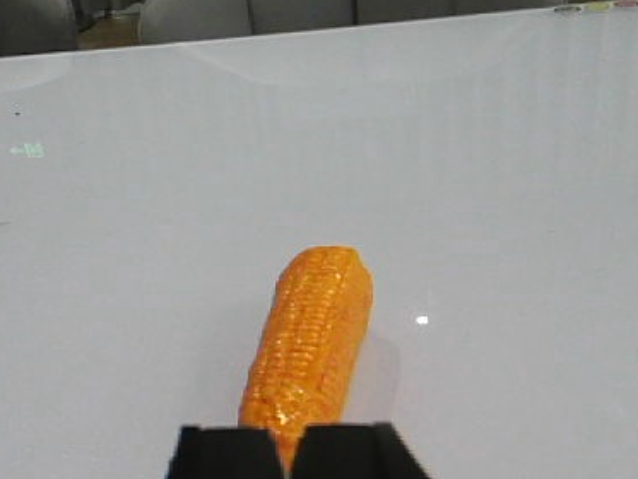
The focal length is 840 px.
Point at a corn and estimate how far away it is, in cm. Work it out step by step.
Position in the image: (312, 332)
Endpoints: (260, 341), (354, 371)
Size in pixels = sqrt((354 - 260)^2 + (371 - 341)^2) = 99 px
True size: about 4.2 cm
Distance from the camera = focal length * true size / size in pixels = 840 * 4.2 / 99 = 35.6 cm
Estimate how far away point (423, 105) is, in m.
0.68
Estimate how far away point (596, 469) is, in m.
0.33
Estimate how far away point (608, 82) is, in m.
0.67
